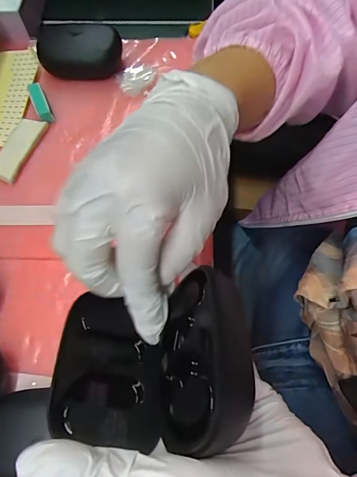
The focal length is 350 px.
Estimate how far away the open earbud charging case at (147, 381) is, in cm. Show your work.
Edge pixels: (52, 377), (254, 377)
Real size ≈ 10.0 cm
Size in the image = 254 - 52 = 202 px
Distance = focal length * real size / size in the image = 350 * 10.0 / 202 = 17.3 cm
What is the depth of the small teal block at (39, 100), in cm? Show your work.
Edge pixels: (32, 83), (48, 122)
Real size ≈ 4.2 cm
Size in the image = sqrt((48 - 32)^2 + (122 - 83)^2) = 42 px
Distance = focal length * real size / size in the image = 350 * 4.2 / 42 = 35.0 cm
